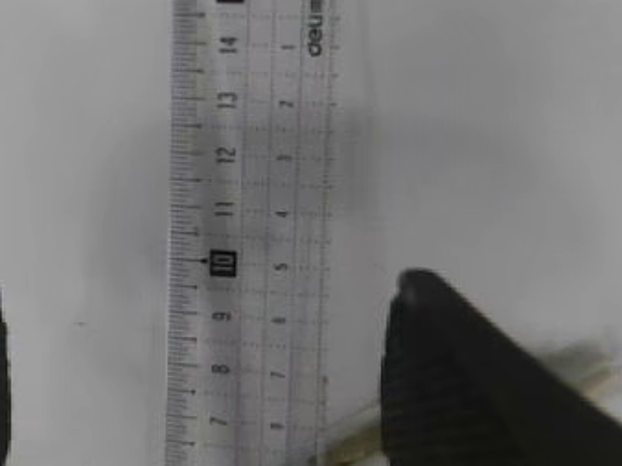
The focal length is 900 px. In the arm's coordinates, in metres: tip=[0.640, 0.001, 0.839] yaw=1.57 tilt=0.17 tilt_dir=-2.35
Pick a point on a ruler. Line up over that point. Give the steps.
Ruler: at (256, 17)
Where the gripper would land: (217, 170)
Offset right in the picture ≈ 0.006 m
Offset up in the picture ≈ 0.029 m
Picture right, in the arm's axes = (cos(yaw), sin(yaw)) = (cos(1.57), sin(1.57)) = (0.001, 1.000)
Picture up, in the arm's axes = (-sin(yaw), cos(yaw)) = (-1.000, 0.001)
Move = offset right · picture right + offset up · picture up = 0.006 · (0.001, 1.000) + 0.029 · (-1.000, 0.001) = (-0.029, 0.006) m
New position = tip + move = (0.640, 0.001) + (-0.029, 0.006) = (0.611, 0.007) m
Length of the move = √((-0.029)² + 0.006²) = 0.030 m
Lined up already (within 0.02 m)? 0.030 ≥ 0.02, so no
